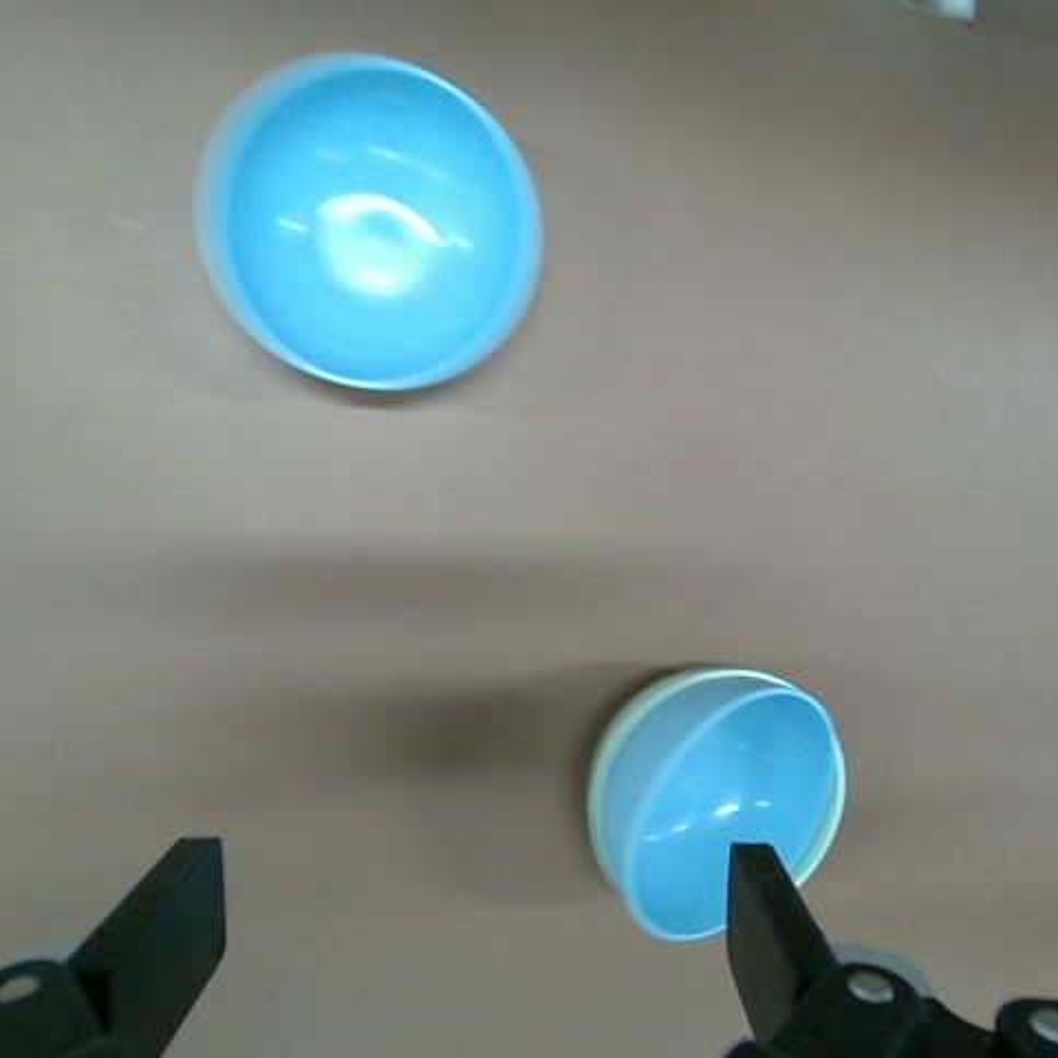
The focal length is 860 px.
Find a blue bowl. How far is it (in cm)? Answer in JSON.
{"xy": [366, 210], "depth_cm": 39.3}
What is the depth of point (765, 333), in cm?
44.9
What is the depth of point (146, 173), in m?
0.378
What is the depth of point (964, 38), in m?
0.450
